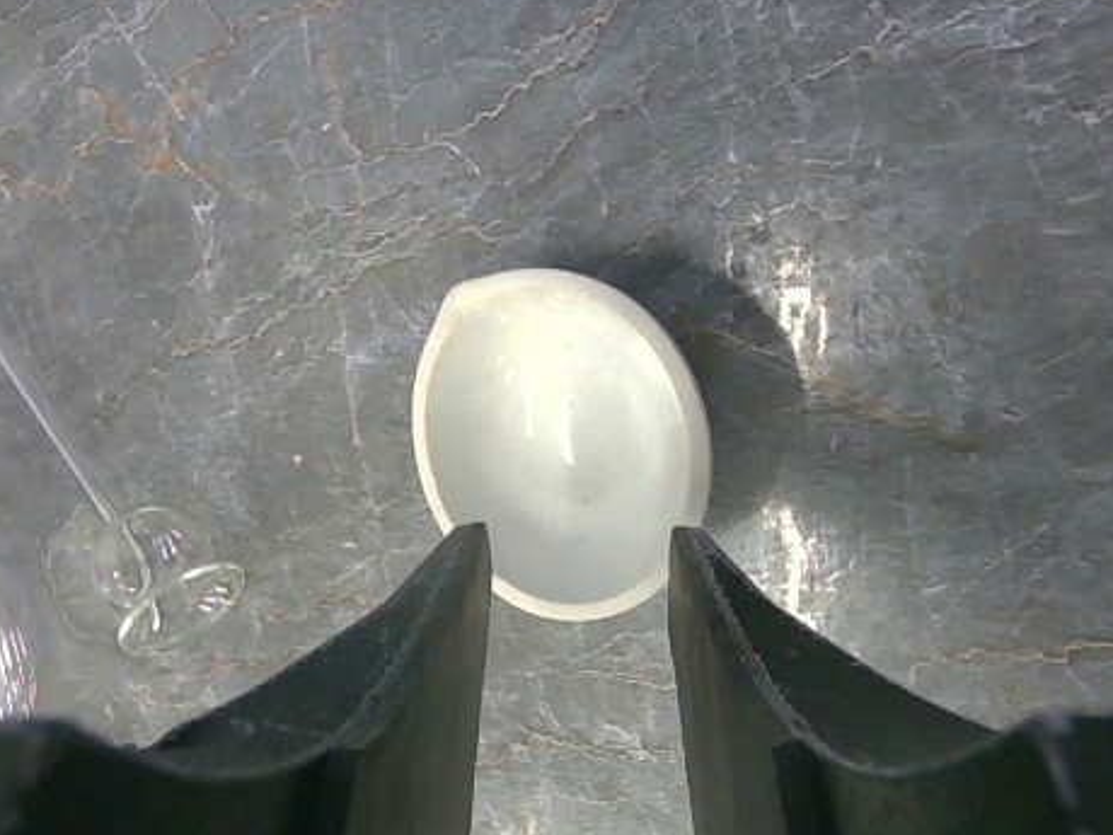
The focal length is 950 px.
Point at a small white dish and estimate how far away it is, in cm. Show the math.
Position in the image: (557, 419)
Edge pixels: (537, 270), (586, 617)
Size in the image = √((586 - 537)² + (617 - 270)²) = 350 px
Real size ≈ 6.3 cm
Depth = focal length × real size / size in the image = 950 × 6.3 / 350 = 17.1 cm
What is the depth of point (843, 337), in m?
0.16
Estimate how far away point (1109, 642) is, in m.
0.15
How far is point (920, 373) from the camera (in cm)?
15.8
